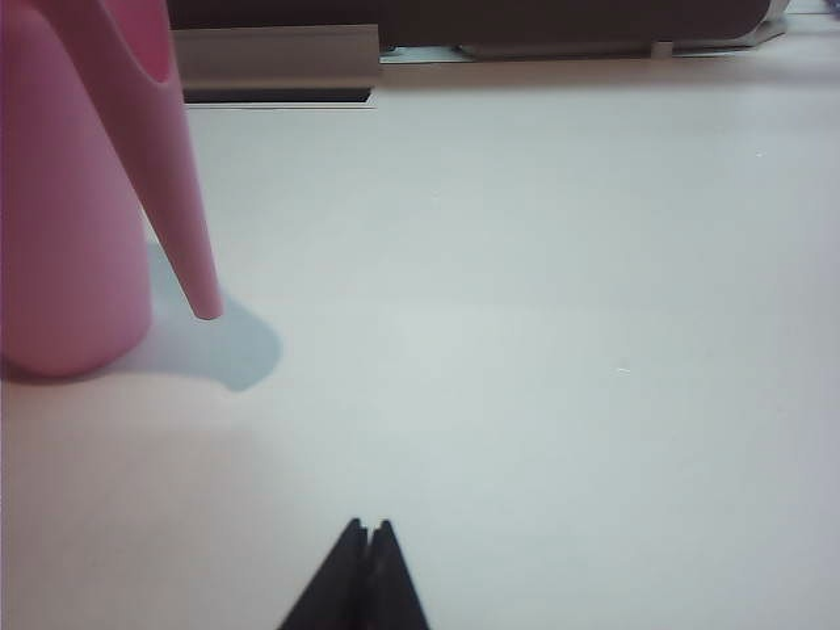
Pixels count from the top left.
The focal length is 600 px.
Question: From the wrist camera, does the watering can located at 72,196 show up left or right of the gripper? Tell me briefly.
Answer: Looks like left.

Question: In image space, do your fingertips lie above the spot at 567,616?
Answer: Yes.

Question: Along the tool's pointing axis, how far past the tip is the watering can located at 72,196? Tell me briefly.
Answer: 17.0 centimetres in the pointing direction.

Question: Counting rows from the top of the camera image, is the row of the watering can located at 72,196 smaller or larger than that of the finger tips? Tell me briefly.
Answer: The row number is smaller for the watering can located at 72,196.

